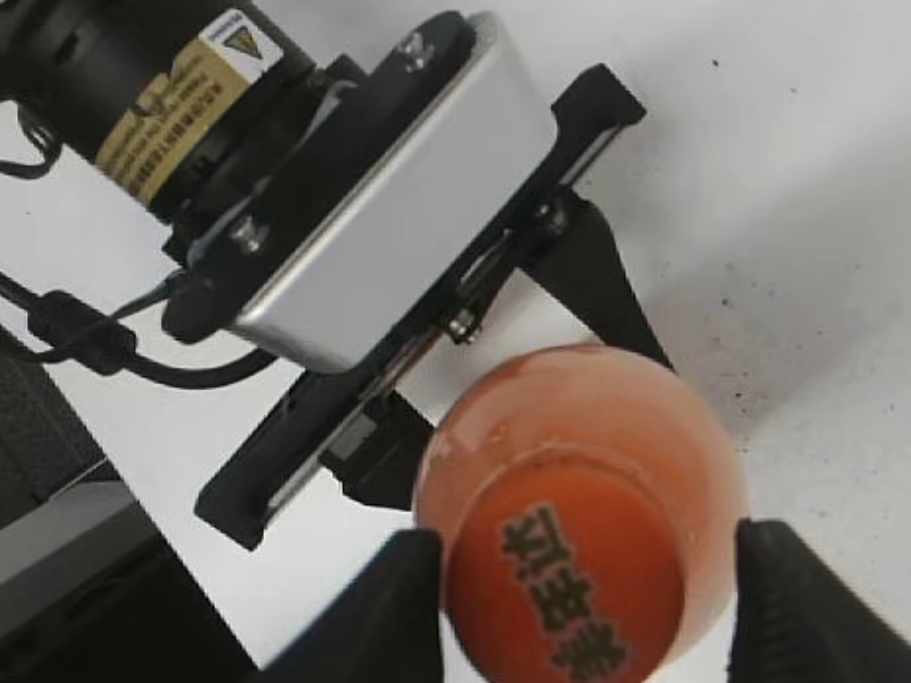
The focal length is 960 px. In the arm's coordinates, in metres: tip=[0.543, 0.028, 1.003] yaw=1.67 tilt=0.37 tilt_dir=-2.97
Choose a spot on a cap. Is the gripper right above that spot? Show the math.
Cap: pixel (565, 589)
Where the gripper would land: (588, 602)
Error right in the image ≈ -0.003 m
Error up in the image ≈ 0.003 m
Image right, in the arm's axes = (cos(yaw), sin(yaw)) = (cos(1.67), sin(1.67)) = (-0.099, 0.995)
Image up, in the arm's axes = (-sin(yaw), cos(yaw)) = (-0.995, -0.099)
Move = error right · image right + error up · image up = -0.003 · (-0.099, 0.995) + 0.003 · (-0.995, -0.099) = (-0.003, -0.003) m
Target = tip + move = (0.543, 0.028) + (-0.003, -0.003) = (0.540, 0.025) m
Distance to move = √((-0.003)² + (-0.003)²) = 0.004 m
Lined up (within 0.02 m)? 0.004 < 0.02, so yes
